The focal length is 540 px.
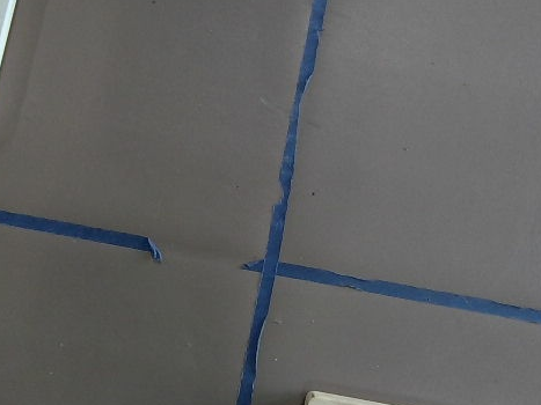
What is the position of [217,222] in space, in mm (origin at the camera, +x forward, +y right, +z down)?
(387, -39, 15)

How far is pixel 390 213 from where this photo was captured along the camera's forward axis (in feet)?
1.281

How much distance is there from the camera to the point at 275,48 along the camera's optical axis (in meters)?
0.400

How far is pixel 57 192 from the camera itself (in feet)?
1.267

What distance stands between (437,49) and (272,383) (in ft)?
0.891

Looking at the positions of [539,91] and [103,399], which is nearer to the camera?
[103,399]

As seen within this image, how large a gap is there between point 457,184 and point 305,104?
0.124 m

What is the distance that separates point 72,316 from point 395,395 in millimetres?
237

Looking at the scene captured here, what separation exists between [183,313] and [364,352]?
13.2cm

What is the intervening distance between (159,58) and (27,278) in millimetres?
188

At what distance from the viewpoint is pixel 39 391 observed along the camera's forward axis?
0.373m

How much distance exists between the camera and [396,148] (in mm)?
395

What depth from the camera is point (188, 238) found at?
15.17 inches

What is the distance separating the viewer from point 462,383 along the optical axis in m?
0.380

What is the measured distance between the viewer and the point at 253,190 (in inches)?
15.34

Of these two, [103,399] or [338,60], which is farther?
[338,60]

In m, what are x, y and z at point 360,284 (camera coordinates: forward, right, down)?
(0.386, 0.065, 0.059)

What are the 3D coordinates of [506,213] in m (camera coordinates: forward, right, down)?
(0.392, 0.170, 0.008)

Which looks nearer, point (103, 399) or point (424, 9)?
point (103, 399)

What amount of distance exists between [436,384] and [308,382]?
0.294ft

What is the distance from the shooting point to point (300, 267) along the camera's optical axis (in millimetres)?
385
